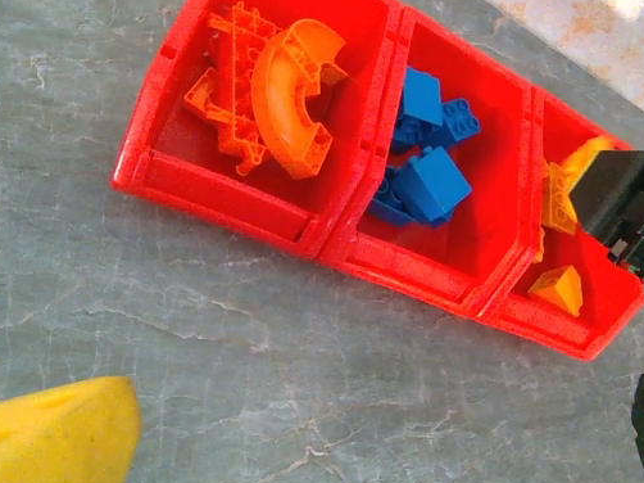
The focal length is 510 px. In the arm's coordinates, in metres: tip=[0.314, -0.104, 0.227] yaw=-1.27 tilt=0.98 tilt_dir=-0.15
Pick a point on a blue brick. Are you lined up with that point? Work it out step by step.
Blue brick: pixel (429, 185)
Spot straight below the gripper: (165, 416)
Offset right in the picture: about 0.132 m
Offset up in the picture: about 0.140 m
Picture right, in the arm's axes = (cos(yaw), sin(yaw)) = (cos(-1.27), sin(-1.27)) = (0.296, -0.955)
Picture up, in the arm's axes = (-sin(yaw), cos(yaw)) = (0.955, 0.296)
Move = offset right * picture right + offset up * picture up = 0.132 * (0.296, -0.955) + 0.140 * (0.955, 0.296) = (0.173, -0.085) m
New position = tip + move = (0.314, -0.104) + (0.173, -0.085) = (0.487, -0.189) m
Length of the move = sqrt(0.173^2 + (-0.085)^2) = 0.193 m
Lined up (within 0.02 m)? 0.193 >= 0.02, so no
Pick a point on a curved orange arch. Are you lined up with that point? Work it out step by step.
Curved orange arch: pixel (295, 63)
Spot straight below the gripper: (165, 416)
Offset right in the picture: about 0.034 m
Offset up in the picture: about 0.196 m
Picture right, in the arm's axes = (cos(yaw), sin(yaw)) = (cos(-1.27), sin(-1.27)) = (0.296, -0.955)
Picture up, in the arm's axes = (-sin(yaw), cos(yaw)) = (0.955, 0.296)
Move = offset right * picture right + offset up * picture up = 0.034 * (0.296, -0.955) + 0.196 * (0.955, 0.296) = (0.197, 0.026) m
New position = tip + move = (0.314, -0.104) + (0.197, 0.026) = (0.511, -0.078) m
Length of the move = sqrt(0.197^2 + 0.026^2) = 0.199 m
Lined up (within 0.02 m)? 0.199 >= 0.02, so no
